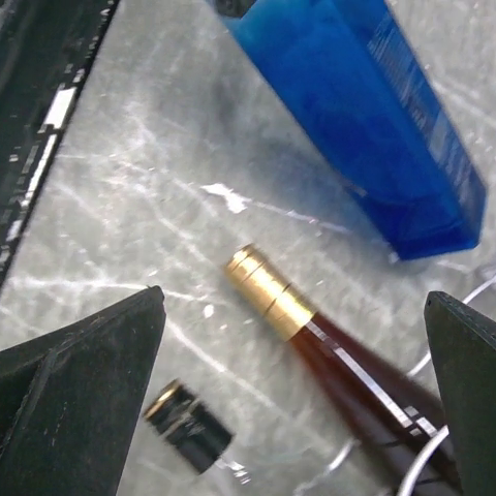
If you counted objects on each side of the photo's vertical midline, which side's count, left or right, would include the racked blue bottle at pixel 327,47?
Right.
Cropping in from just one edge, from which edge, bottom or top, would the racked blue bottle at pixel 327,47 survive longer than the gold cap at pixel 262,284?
Bottom.
